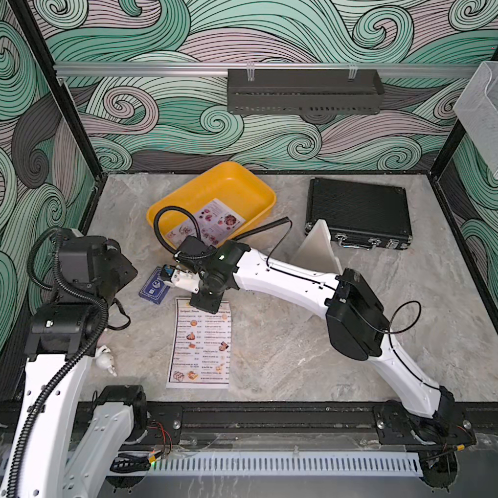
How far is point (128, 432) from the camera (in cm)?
62.3
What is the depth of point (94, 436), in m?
0.560
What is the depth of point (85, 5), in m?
0.862
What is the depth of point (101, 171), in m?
1.258
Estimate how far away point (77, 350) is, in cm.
43.5
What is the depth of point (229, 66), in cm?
95.8
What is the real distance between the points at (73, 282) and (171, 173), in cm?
77.9
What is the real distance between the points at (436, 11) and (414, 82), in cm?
19.5
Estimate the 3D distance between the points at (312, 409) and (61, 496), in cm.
52.8
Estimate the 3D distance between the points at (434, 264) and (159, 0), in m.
1.004
